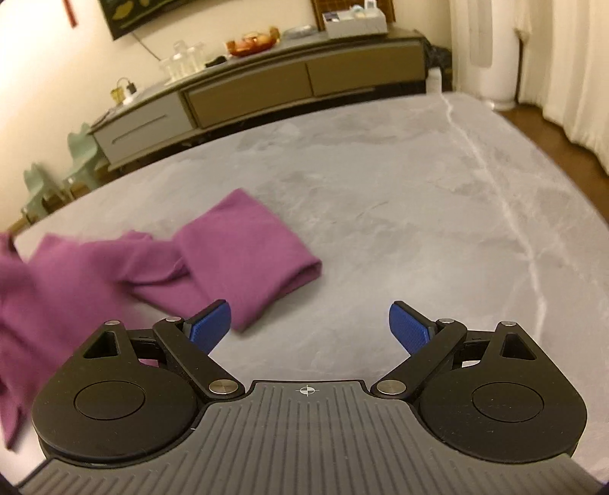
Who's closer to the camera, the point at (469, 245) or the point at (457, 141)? the point at (469, 245)
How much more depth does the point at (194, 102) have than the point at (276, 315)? 888 millimetres
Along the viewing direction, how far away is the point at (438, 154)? 304 millimetres
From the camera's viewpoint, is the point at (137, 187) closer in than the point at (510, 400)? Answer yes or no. no
